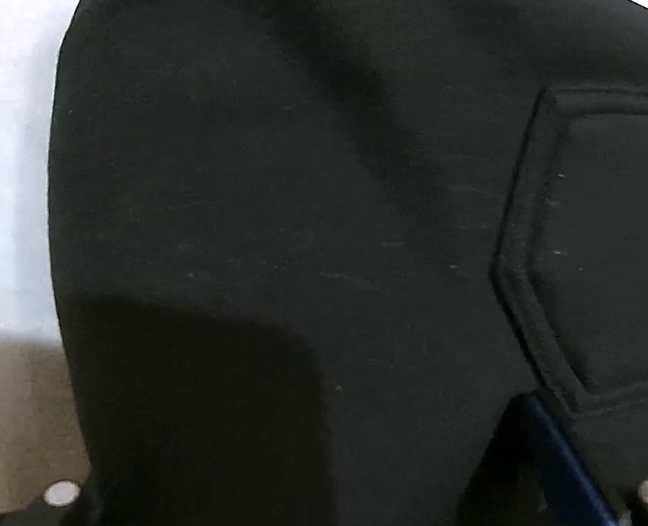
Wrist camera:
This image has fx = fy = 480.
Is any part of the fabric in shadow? Yes, a shadow falls across part of the fabric.
Please determine how far apart the black pants near (326, 251) and the point at (466, 408) are. Round it. Answer in a sentence. Taking depth into account, the black pants near (326, 251) and the point at (466, 408) are 2 inches apart.
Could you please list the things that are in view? In view are a piece of dark fabric with a stitched patch or pocket, a pale surface beneath it, and parts of a gripper at the lower edge.
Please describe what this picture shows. The picture is a close view of a dark cloth item with a stitched, angular pocket-like panel on the right, lying on a pale surface, with parts of a gripper visible along the lower edge.
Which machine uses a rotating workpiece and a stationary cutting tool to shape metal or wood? A lathe
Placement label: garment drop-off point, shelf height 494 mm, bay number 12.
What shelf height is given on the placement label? 494 mm
